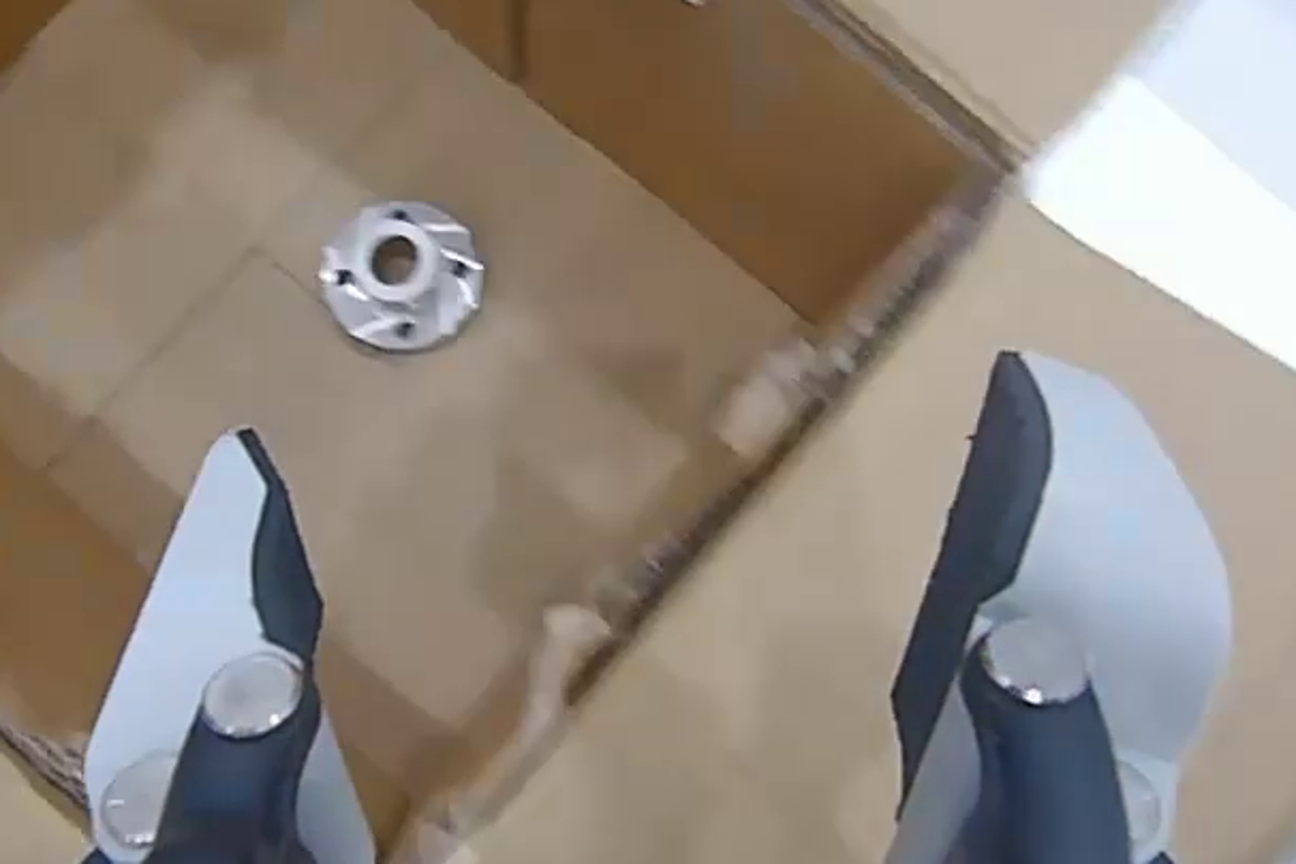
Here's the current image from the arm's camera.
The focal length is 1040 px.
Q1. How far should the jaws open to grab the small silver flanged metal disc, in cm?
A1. Probably around 5.8 cm.

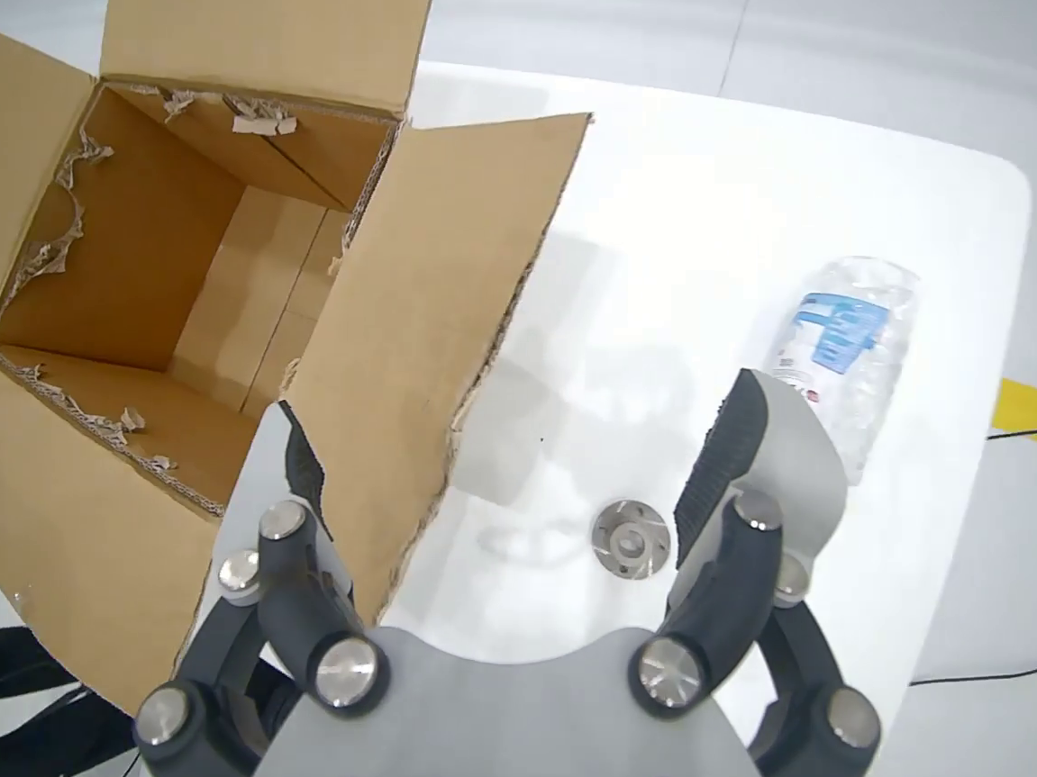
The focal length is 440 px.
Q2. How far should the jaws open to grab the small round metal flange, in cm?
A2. Probably around 5.5 cm.

